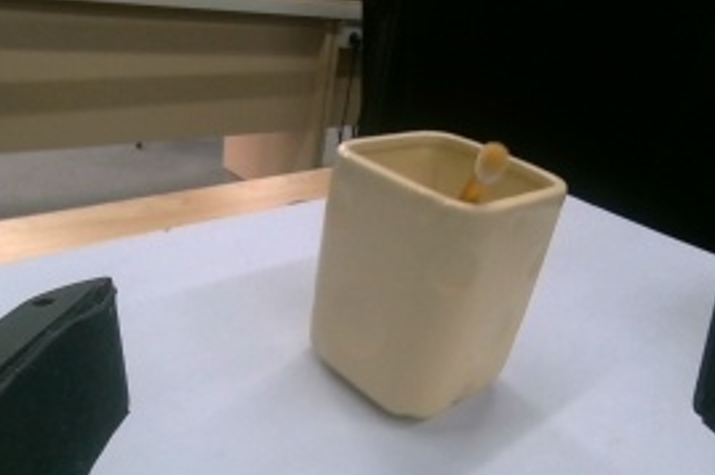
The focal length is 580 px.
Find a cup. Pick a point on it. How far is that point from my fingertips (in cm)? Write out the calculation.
Where the fingertips would meet: pixel (401, 301), depth ~ 11.2 cm
Cup: pixel (425, 270), depth ~ 22.6 cm
Forward = object depth - fingertip depth = 22.6 - 11.2 = 11.4 cm
Right of the fingertips ~ 2.0 cm
Down from the fingertips ~ -1.0 cm
Total distance = sqrt(forward**2 + right**2 + down**2) = sqrt(11.4**2 + 2.0**2 + (-1.0)**2) = 11.6 cm
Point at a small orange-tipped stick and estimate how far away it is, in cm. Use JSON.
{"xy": [484, 172], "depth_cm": 27.0}
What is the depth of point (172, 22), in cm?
149.0
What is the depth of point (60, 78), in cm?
138.3
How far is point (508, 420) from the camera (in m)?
0.285
